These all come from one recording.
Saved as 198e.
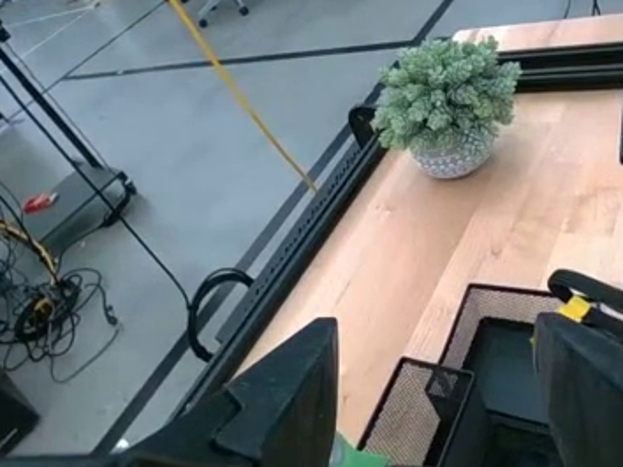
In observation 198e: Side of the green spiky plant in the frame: right.
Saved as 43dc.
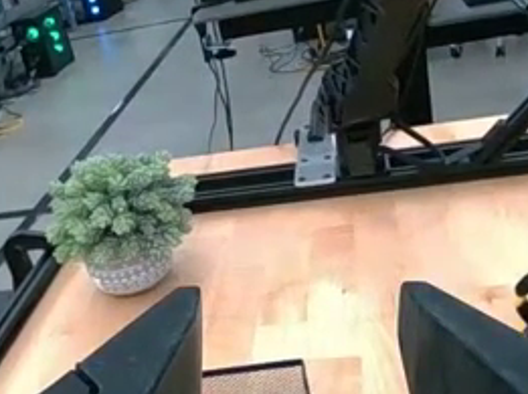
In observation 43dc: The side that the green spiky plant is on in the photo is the left.
